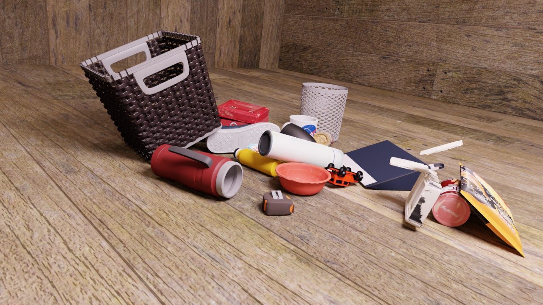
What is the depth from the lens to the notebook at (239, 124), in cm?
144.3
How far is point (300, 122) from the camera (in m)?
1.21
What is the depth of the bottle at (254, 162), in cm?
101.0
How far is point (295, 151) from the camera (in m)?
0.95
